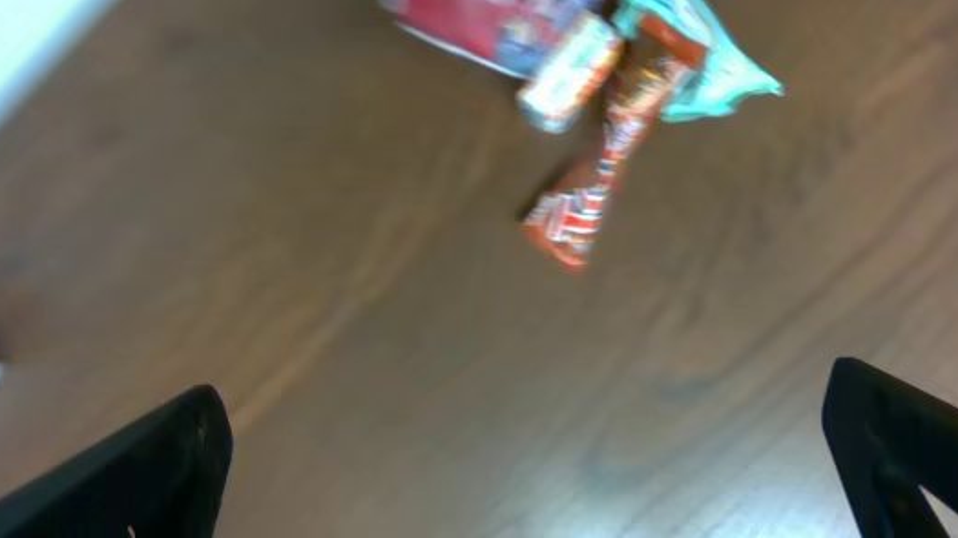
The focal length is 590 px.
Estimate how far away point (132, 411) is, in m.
0.441
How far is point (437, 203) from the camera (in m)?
0.431
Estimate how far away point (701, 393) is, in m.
0.394
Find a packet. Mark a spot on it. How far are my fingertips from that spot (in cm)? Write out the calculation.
Where the fingertips would meet: pixel (508, 424), depth ~ 9.5 cm
Packet: pixel (666, 55), depth ~ 38.5 cm
Ahead = object depth - fingertip depth = 38.5 - 9.5 = 29.0 cm
Right of the fingertips ~ 10.3 cm
Down from the fingertips ~ -13.4 cm
Straight-line distance = sqrt(ahead**2 + right**2 + down**2) = sqrt(29.0**2 + 10.3**2 + (-13.4)**2) = 33.6 cm
